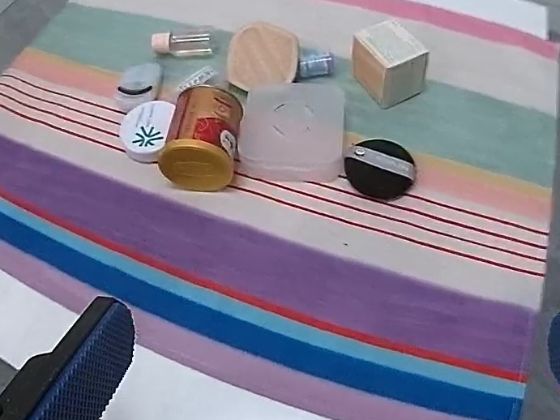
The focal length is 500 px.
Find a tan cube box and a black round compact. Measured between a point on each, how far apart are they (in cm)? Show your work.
Tan cube box: pixel (391, 62), depth ~ 39.2 cm
Black round compact: pixel (379, 168), depth ~ 37.6 cm
Difference in the image plane ~ 8.5 cm
Depth difference = 39.2 - 37.6 = 1.6 cm
Distance = sqrt(difference in the image plane**2 + depth difference**2) = sqrt(8.5**2 + 1.6**2) = 8.6 cm
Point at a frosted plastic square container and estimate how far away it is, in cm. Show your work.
Location: (293, 131)
Opposite edges: (242, 130), (345, 134)
Span in the image = sqrt((345 - 242)**2 + (134 - 130)**2) = 103 px
Physical span ~ 7.9 cm
Distance from the camera = focal length * physical span / span in the image = 500 * 7.9 / 103 = 38.3 cm
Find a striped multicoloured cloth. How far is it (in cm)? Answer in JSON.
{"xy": [302, 266], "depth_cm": 34.4}
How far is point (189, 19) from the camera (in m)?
0.49
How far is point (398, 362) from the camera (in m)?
0.30
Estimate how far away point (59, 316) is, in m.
0.31
